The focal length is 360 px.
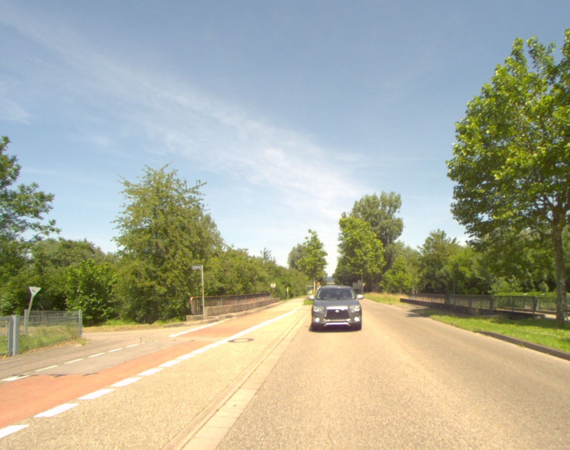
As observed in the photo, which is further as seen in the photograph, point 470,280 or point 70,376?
point 470,280

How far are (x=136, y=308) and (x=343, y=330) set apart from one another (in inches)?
510

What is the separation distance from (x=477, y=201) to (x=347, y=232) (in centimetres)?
5006

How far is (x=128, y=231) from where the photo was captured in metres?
26.1

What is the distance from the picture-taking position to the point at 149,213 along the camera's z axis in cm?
2400

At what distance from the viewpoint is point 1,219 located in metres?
27.8

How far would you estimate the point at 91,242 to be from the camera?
4204 centimetres

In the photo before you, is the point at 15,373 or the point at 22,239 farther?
the point at 22,239

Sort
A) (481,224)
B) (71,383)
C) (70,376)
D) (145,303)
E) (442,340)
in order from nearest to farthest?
1. (71,383)
2. (70,376)
3. (442,340)
4. (481,224)
5. (145,303)

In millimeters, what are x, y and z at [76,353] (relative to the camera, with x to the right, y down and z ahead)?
(-5958, 3802, 10900)

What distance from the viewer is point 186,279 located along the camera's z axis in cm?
2243

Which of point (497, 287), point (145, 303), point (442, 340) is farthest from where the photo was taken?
point (497, 287)

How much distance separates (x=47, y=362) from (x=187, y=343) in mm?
3447

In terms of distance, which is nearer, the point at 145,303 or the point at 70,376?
the point at 70,376

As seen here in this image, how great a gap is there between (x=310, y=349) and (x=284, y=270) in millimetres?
49503

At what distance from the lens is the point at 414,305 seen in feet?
93.9

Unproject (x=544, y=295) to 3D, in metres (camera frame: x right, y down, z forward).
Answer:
(23.25, 6.08, 28.06)

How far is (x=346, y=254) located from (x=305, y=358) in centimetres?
6030

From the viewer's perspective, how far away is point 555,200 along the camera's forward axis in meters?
13.5

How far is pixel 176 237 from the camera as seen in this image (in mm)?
21862

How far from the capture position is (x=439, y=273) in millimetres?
68311

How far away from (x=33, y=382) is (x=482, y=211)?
16.9 metres

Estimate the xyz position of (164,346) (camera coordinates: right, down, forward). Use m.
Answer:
(-3.61, 3.78, 11.15)
